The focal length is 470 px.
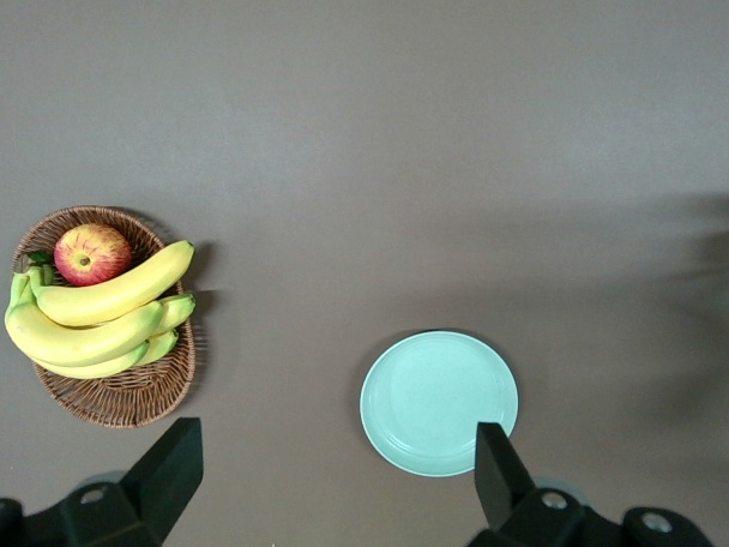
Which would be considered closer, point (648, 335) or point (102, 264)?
point (102, 264)

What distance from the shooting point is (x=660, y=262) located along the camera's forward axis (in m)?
0.57

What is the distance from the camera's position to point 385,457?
1.982 ft

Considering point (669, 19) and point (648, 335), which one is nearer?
point (669, 19)

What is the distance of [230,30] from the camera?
52.8 cm

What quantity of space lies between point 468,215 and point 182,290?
13.99 inches

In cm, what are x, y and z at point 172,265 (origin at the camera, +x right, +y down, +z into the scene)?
(-21.3, -0.9, 51.5)

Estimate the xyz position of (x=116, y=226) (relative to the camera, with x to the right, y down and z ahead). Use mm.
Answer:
(-294, -56, 551)

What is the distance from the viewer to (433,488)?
63.4 centimetres

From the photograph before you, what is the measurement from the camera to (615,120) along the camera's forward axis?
1.775ft

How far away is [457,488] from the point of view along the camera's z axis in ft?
2.08

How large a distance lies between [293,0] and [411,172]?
0.769ft

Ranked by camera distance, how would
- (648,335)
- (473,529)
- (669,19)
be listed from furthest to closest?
(473,529)
(648,335)
(669,19)

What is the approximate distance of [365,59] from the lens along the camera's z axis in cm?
53.3

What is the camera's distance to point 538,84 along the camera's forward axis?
53.5 centimetres

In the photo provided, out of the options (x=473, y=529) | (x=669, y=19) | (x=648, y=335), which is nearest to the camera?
(x=669, y=19)

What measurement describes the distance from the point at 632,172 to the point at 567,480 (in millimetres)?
414

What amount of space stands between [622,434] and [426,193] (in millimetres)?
417

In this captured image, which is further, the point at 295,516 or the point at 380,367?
the point at 295,516

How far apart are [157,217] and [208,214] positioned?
0.06m

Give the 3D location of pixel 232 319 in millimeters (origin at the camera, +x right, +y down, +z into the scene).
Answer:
(-169, 59, 594)

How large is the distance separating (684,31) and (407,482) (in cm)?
65.0

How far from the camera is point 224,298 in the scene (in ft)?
1.93
